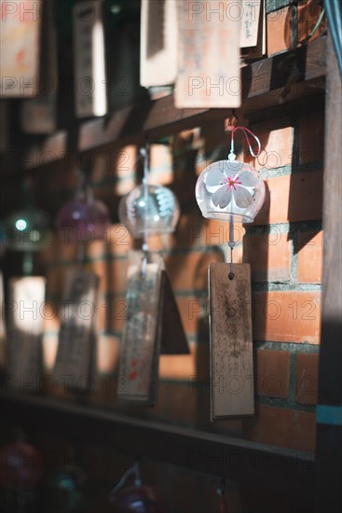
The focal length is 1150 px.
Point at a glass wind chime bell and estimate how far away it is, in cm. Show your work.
Pixel: (229, 281)
Edge pixels: (229, 415), (235, 118)
Span in pixels = √((235 − 229)² + (415 − 118)²) = 297 px
True span ≈ 34.5 cm
Distance = focal length × true span ÷ span in pixels = 1150 × 34.5 ÷ 297 = 133.6 cm
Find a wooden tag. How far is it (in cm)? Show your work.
Pixel: (231, 341)
Edge pixels: (227, 265), (231, 416)
Span in pixels = √((231 − 227)² + (416 − 265)²) = 151 px
True span ≈ 17.6 cm
Distance = focal length × true span ÷ span in pixels = 1150 × 17.6 ÷ 151 = 134.0 cm
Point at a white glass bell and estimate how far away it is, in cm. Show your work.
Pixel: (229, 191)
Edge pixels: (196, 184), (264, 199)
Span in pixels = √((264 − 196)² + (199 − 184)²) = 70 px
True span ≈ 8.1 cm
Distance = focal length × true span ÷ span in pixels = 1150 × 8.1 ÷ 70 = 133.1 cm
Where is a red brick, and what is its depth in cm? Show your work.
Pixel: (281, 428)
Edge pixels: (243, 422), (315, 432)
Span in pixels = √((315 − 243)² + (432 − 422)²) = 73 px
True span ≈ 8.5 cm
Distance = focal length × true span ÷ span in pixels = 1150 × 8.5 ÷ 73 = 133.9 cm
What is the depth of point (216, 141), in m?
1.528
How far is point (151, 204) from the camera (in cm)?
149.7
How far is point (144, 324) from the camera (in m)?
1.471
